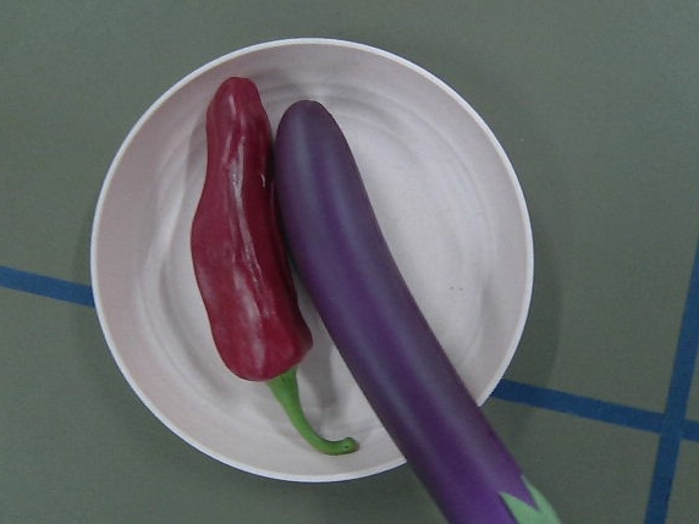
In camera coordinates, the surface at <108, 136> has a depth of 29 cm.
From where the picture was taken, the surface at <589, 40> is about 28 cm away.
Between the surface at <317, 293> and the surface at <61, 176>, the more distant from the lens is the surface at <61, 176>.
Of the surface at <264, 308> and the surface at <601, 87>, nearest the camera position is the surface at <264, 308>.
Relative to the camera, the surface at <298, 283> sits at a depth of 26 cm.
